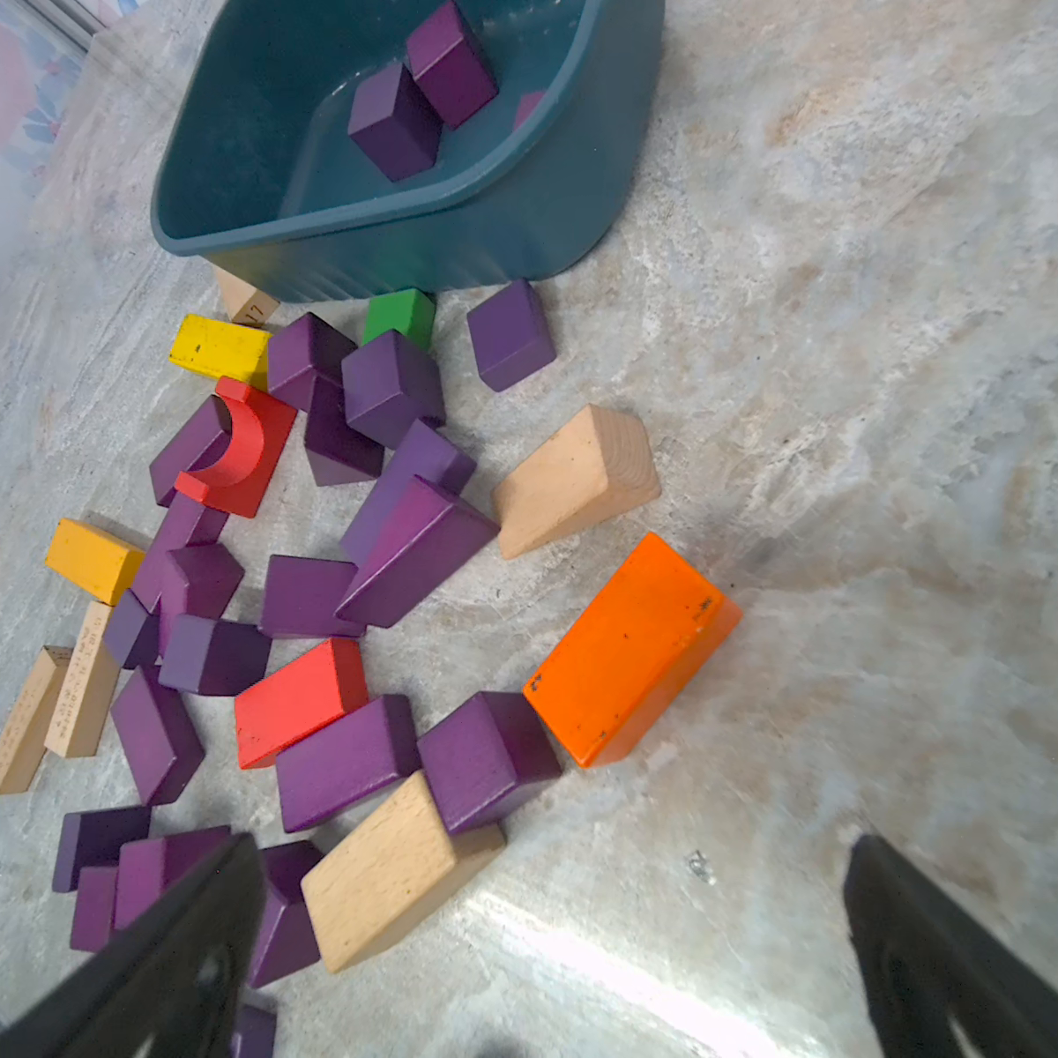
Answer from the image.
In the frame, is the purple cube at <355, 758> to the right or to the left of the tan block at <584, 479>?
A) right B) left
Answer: B
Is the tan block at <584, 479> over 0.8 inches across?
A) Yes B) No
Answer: A
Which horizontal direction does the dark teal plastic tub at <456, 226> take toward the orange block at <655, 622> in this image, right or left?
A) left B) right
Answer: B
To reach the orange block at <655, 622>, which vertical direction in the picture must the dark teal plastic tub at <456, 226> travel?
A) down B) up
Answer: A
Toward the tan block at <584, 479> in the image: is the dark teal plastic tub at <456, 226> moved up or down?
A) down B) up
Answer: A
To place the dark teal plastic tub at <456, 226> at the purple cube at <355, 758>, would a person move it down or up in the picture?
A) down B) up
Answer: A
